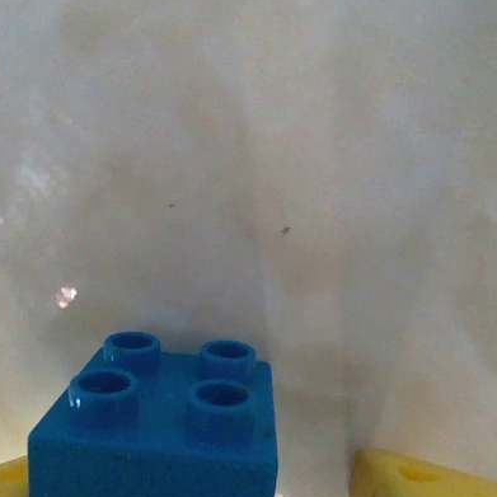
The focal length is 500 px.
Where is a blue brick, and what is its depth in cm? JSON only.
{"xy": [154, 451], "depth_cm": 6.3}
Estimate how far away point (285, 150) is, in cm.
8.2
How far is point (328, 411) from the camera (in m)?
0.092
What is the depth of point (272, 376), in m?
0.086
